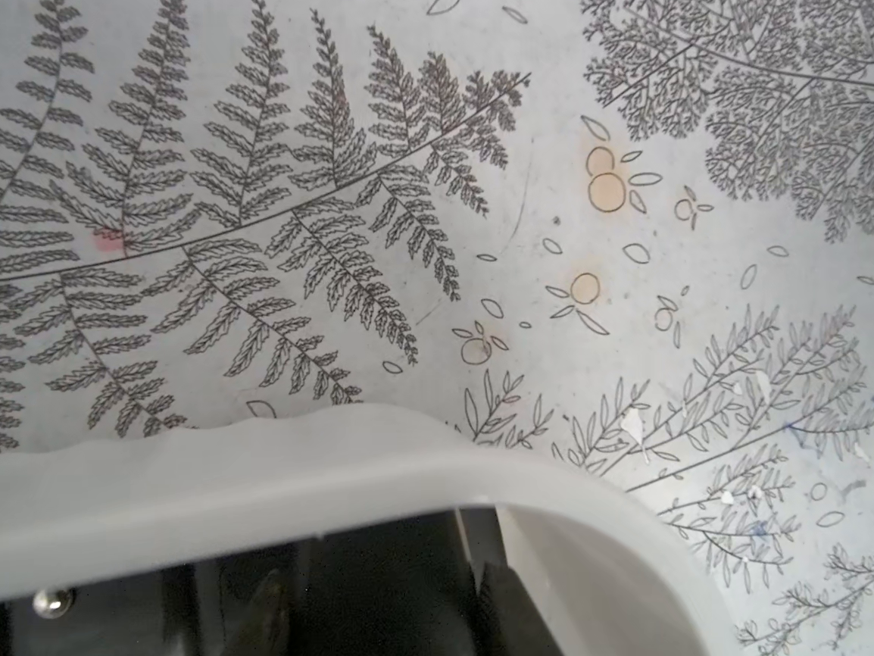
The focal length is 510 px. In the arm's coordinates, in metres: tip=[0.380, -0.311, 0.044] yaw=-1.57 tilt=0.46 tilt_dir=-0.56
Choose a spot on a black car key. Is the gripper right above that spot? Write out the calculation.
Black car key: pixel (385, 648)
Going straight down, the gripper lands at: (381, 592)
Gap right in the image ≈ -0.005 m
Gap up in the image ≈ 0.007 m, after correcting for the viewing angle (in raw pixels, the point is below the landing spot)
Image right, in the arm's axes = (cos(yaw), sin(yaw)) = (cos(-1.57), sin(-1.57)) = (0.001, -1.000)
Image up, in the arm's axes = (-sin(yaw), cos(yaw)) = (1.000, 0.001)
Move = gap right · image right + gap up · image up = -0.005 · (0.001, -1.000) + 0.007 · (1.000, 0.001) = (0.007, 0.005) m
New position = tip + move = (0.380, -0.311) + (0.007, 0.005) = (0.387, -0.306) m
Distance to move = √(0.007² + 0.005²) = 0.009 m
Lined up (within 0.02 m)? 0.009 < 0.02, so yes
